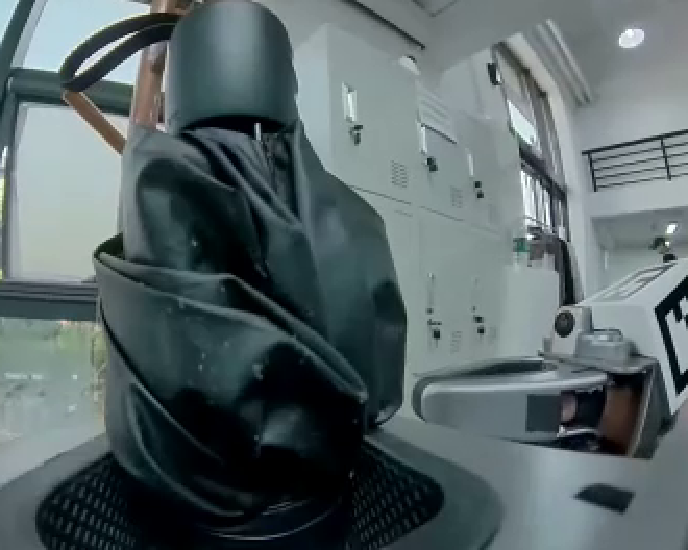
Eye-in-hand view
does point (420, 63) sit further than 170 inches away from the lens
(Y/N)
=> N
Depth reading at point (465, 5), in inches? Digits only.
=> 64.0
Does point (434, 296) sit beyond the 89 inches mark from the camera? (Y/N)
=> N
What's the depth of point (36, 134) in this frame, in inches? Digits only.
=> 28.9
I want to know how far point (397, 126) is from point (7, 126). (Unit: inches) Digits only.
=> 51.5
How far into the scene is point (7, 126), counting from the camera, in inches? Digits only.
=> 23.8
